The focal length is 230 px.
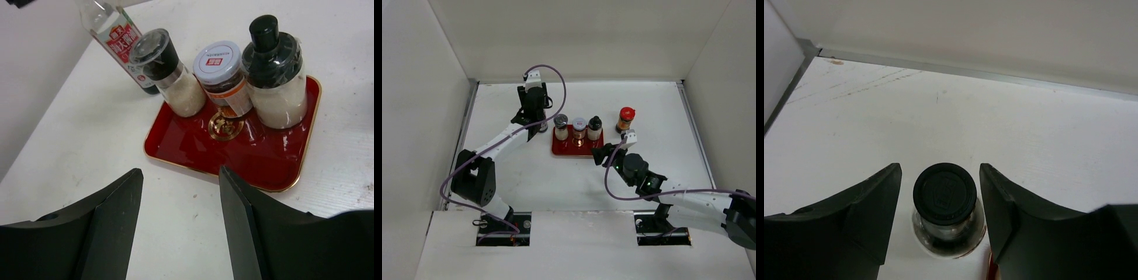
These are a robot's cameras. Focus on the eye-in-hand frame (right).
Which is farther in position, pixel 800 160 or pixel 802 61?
pixel 802 61

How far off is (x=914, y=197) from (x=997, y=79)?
0.402 metres

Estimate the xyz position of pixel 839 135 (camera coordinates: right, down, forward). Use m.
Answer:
(-0.194, -0.015, 0.411)

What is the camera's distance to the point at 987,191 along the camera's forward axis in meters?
0.123

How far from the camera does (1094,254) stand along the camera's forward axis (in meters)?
0.039

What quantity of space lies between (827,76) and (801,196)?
252 millimetres

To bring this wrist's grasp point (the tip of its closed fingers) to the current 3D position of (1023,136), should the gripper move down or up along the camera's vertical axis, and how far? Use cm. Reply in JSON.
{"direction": "up", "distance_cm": 2.9}

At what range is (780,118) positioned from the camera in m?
0.430

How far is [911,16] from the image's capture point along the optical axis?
408 millimetres

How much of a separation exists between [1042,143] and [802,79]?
493 millimetres

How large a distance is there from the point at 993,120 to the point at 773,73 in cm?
47.4

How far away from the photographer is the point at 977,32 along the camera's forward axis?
1.348ft

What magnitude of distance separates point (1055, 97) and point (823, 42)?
1.713ft

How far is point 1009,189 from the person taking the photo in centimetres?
9.7

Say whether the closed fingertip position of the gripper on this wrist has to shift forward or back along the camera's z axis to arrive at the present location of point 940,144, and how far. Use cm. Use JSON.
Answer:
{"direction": "forward", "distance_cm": 24.8}

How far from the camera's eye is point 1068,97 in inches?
17.10

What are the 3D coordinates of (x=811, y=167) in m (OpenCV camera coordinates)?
(-0.231, 0.041, 0.385)

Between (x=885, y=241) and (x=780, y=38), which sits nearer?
(x=885, y=241)

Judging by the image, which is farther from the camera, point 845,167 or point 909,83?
point 909,83

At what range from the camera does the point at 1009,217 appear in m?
0.079

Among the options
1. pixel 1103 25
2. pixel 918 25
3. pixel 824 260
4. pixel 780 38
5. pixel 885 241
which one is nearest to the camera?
pixel 824 260

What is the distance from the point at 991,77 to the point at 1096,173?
25.7 centimetres

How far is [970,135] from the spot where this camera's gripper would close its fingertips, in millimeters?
260

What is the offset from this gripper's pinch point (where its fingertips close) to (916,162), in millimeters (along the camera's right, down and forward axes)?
(-46, 16, 235)

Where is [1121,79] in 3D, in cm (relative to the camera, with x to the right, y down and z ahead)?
(33.6, -12.3, 43.3)

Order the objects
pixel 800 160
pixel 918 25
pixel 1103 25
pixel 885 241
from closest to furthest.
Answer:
pixel 885 241
pixel 1103 25
pixel 800 160
pixel 918 25

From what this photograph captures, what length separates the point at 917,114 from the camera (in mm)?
425
